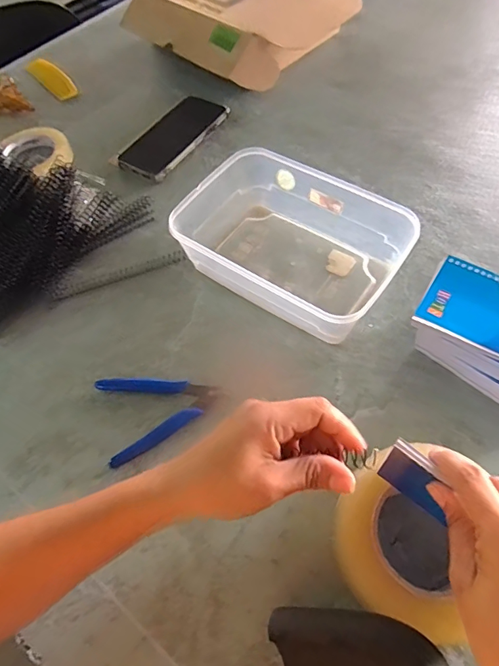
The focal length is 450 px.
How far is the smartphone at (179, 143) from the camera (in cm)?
62.4
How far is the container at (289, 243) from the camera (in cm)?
48.3
